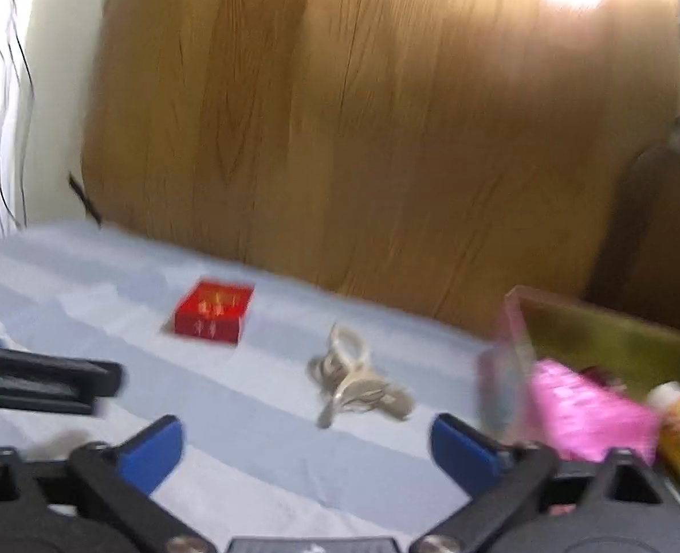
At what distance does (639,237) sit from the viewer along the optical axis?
35.4 cm

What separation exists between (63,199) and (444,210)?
60.0 cm

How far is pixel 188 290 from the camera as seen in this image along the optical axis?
407 mm

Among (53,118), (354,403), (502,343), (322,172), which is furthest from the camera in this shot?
(53,118)

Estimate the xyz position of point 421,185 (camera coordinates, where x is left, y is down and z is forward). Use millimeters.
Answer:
(-84, -95, 423)

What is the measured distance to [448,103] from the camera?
1.266 ft

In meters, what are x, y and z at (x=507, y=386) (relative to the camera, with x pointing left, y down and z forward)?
(-0.115, 0.071, 0.260)

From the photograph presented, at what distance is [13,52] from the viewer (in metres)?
0.521

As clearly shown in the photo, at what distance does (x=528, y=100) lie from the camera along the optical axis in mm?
362

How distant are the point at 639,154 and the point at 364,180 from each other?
0.990ft

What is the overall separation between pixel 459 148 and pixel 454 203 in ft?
0.191

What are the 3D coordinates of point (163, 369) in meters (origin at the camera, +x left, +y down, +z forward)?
(0.122, 0.063, 0.267)

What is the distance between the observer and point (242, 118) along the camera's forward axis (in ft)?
1.482

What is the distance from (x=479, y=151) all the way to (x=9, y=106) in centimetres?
79.3

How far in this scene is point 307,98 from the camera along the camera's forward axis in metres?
0.423

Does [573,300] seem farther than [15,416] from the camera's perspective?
Yes

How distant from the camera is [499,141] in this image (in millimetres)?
384

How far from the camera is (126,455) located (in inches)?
3.22

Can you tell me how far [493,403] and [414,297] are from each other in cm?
19.0

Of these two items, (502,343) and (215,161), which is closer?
(502,343)

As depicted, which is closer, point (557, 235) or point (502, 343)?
point (502, 343)

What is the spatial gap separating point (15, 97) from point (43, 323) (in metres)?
0.598

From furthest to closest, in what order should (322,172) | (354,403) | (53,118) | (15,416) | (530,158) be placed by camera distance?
(53,118)
(322,172)
(530,158)
(354,403)
(15,416)
